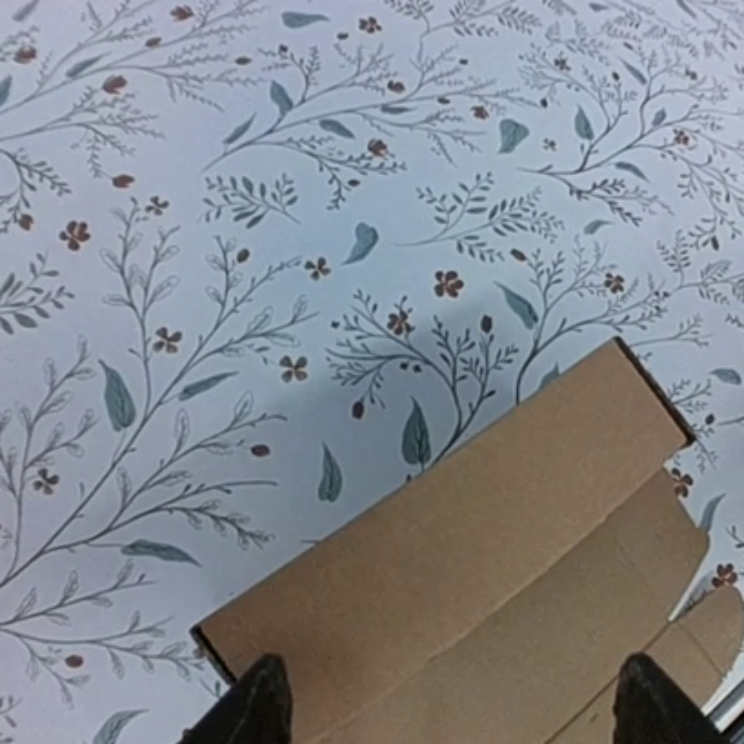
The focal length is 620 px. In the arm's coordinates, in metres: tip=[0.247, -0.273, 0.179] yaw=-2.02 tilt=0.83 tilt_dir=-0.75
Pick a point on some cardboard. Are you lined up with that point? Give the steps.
Cardboard: pixel (455, 632)
Where the gripper would land if it went straight down: (364, 643)
Offset right in the picture ≈ 0.027 m
Offset up in the picture ≈ 0.003 m
Picture right, in the arm's axes = (cos(yaw), sin(yaw)) = (cos(-2.02), sin(-2.02)) = (-0.434, -0.901)
Picture up, in the arm's axes = (-sin(yaw), cos(yaw)) = (0.901, -0.434)
Move = offset right × picture right + offset up × picture up = 0.027 × (-0.434, -0.901) + 0.003 × (0.901, -0.434) = (-0.009, -0.026) m
Target = tip + move = (0.247, -0.273) + (-0.009, -0.026) = (0.238, -0.299) m
Length of the move = √((-0.009)² + (-0.026)²) = 0.028 m
Lined up (within 0.02 m)? 0.028 ≥ 0.02, so no
